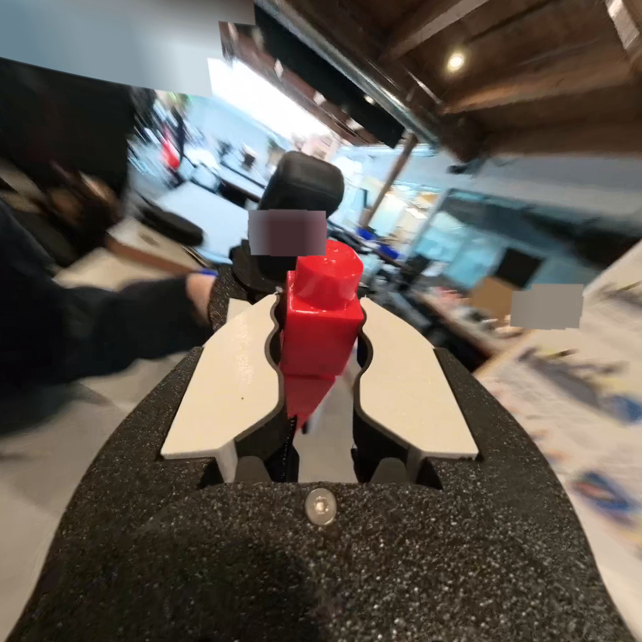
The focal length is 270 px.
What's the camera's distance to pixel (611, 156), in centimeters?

331.4 cm.

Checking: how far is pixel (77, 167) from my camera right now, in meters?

Depth: 1.086 m.

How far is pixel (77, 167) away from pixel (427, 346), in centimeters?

Approximately 155.7 cm.

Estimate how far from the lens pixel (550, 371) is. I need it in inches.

13.9 in.

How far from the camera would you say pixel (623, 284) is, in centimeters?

That's 34.3 cm.

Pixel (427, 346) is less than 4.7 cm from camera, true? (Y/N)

N.

